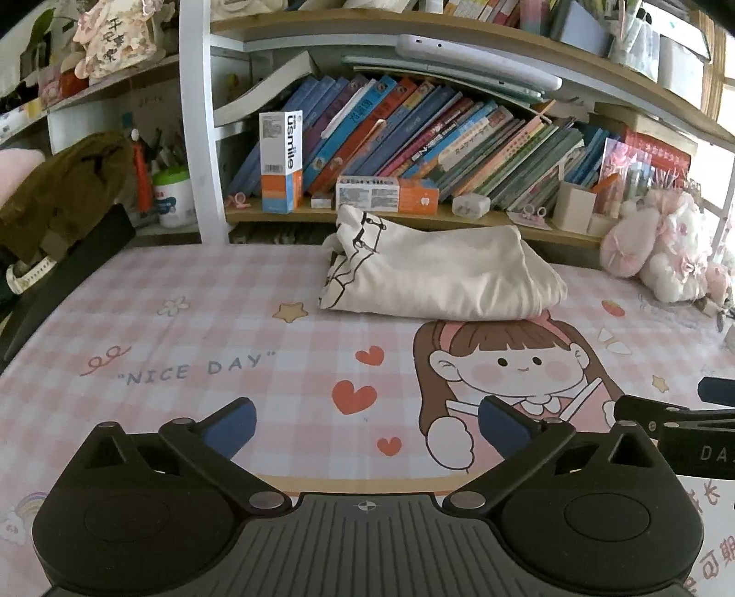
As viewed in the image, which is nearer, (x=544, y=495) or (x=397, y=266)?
(x=544, y=495)

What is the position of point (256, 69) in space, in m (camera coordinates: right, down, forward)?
(-0.218, -0.478, 0.516)

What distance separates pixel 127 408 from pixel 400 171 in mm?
461

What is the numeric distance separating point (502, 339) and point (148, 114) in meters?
0.819

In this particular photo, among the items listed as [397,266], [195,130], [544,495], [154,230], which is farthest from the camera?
[154,230]

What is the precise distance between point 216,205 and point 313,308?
0.243 meters

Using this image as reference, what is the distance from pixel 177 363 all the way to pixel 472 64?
457mm

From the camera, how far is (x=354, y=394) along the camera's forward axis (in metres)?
0.258

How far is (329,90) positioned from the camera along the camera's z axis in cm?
42.4

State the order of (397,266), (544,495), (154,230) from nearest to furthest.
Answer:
(544,495)
(397,266)
(154,230)

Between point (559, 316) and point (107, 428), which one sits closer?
point (107, 428)

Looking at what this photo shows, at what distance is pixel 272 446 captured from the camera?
8.55 inches

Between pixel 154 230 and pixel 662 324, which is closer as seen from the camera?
pixel 662 324

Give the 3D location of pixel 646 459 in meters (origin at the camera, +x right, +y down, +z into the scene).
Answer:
(0.070, 0.037, 0.060)

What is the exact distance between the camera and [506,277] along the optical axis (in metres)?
0.331

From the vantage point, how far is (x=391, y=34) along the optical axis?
35.8 cm

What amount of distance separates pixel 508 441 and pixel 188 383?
0.831ft

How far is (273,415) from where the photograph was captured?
9.41 inches

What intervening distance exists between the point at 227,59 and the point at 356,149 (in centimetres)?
27.8

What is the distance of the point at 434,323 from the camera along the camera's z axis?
0.331 metres

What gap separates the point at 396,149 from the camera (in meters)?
0.466

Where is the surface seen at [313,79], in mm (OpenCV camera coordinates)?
(-81, -350, 419)

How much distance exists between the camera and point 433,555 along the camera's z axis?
0.046m
